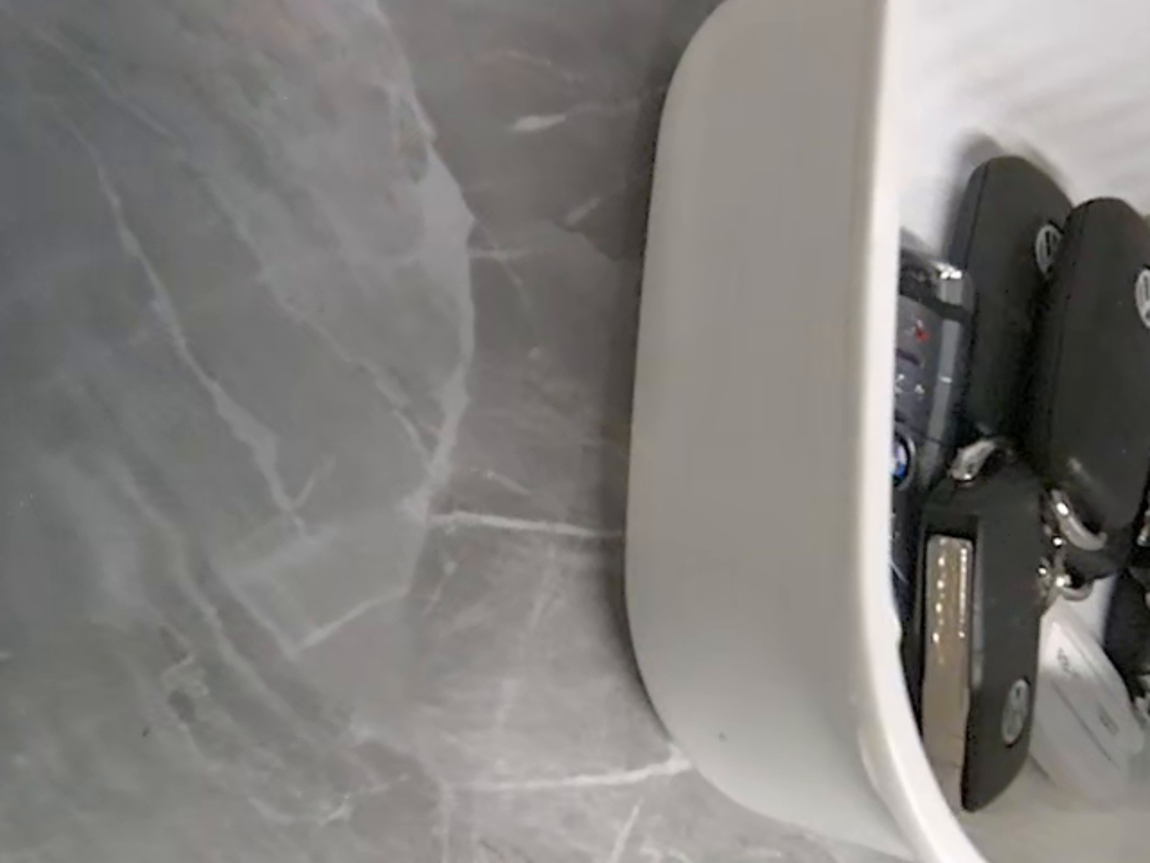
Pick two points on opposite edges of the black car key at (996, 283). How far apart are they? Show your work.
True size ~ 5.9 cm
Opposite edges: (963, 412), (1028, 160)
Size in the image = sqrt((1028 - 963)**2 + (412 - 160)**2) = 260 px
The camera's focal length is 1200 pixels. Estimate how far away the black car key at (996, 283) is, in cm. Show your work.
Distance = focal length * true size / size in the image = 1200 * 5.9 / 260 = 27.2 cm
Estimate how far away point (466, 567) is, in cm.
18.6
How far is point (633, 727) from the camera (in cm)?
20.5
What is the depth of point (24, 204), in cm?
14.9
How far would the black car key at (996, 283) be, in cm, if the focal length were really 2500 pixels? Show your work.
Distance = focal length * true size / size in the image = 2500 * 5.9 / 260 = 56.7 cm
